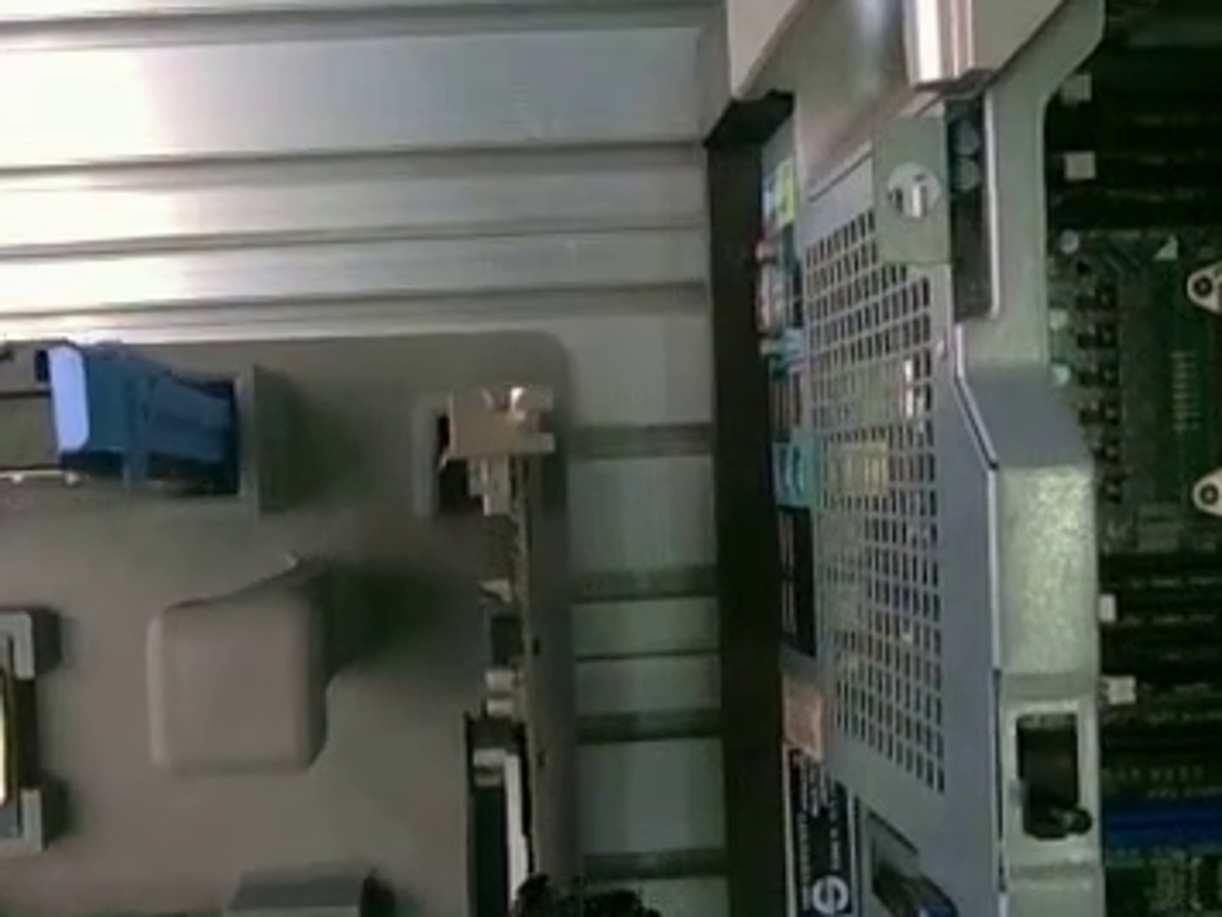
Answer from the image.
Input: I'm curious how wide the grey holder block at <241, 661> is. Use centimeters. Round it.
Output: Somewhere near 3 cm.
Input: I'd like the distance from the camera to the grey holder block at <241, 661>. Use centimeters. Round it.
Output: It's roughly 23 cm from the lens.
